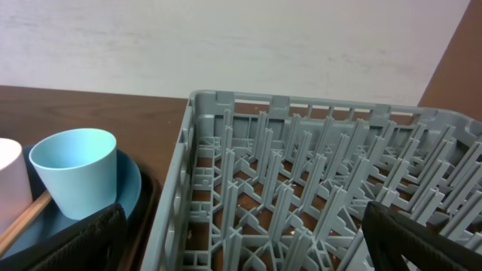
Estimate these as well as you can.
What distance lies between the light-blue cup and the tips of the gripper, in cm? A rough figure will do. Just the number.
26

